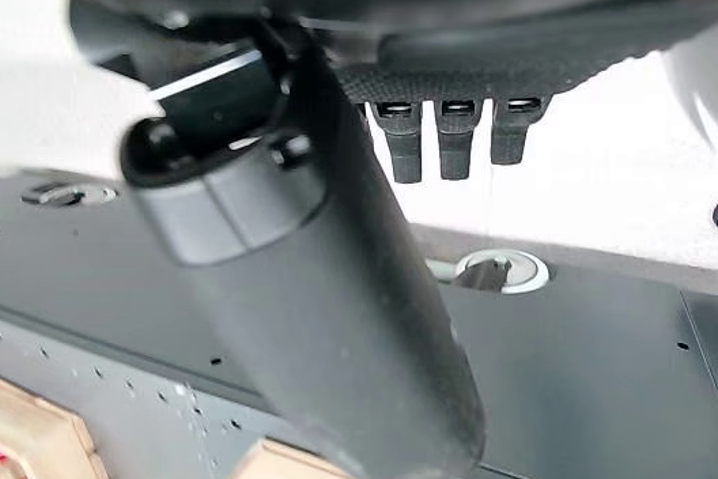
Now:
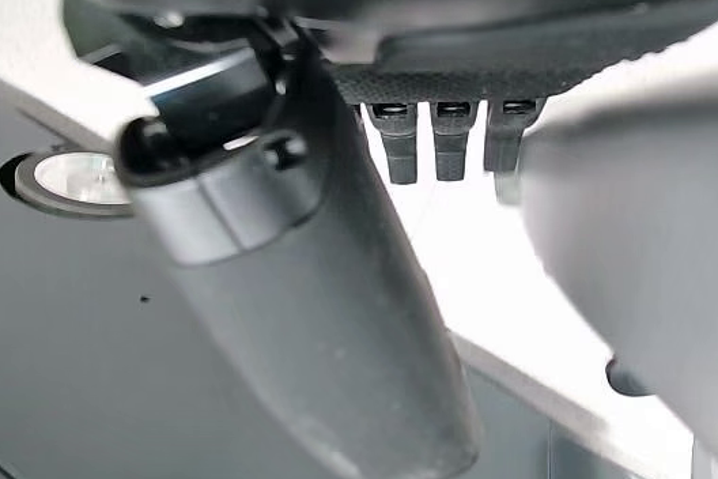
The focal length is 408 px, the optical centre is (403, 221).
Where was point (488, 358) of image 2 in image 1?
[600, 255]
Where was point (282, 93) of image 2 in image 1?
on the gripper
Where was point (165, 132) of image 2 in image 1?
on the gripper
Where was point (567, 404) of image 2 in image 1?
[693, 271]
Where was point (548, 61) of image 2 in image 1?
on the gripper
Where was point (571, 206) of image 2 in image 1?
hidden
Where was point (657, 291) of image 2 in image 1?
hidden
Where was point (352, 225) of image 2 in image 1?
on the gripper
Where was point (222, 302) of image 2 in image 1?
on the gripper
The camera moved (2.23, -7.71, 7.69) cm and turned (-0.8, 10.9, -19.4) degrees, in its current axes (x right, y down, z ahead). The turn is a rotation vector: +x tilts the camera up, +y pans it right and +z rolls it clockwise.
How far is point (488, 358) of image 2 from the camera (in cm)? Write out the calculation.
In image 1: (600, 255)
Lens distortion: small
With the camera's turn undone = (600, 255) rotated by (0.8, -10.9, 19.4) degrees = (493, 294)
Parallax in y = 294 - 358 = -64 px
Pixels from centre = 294 - 221 = 73 px
Depth = (focal length * move down - pixels from centre * move ahead) / parallax = (408 * (-7.71) - 73 * 7.69) / (-64) = (-3145.68 - 561.37) / (-64) = -3707.05 / (-64) = 57.9 cm
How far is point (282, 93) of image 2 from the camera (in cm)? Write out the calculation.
In image 1: it moves with the camera, so can't triangulate
Estimated depth ~ 5.7 cm
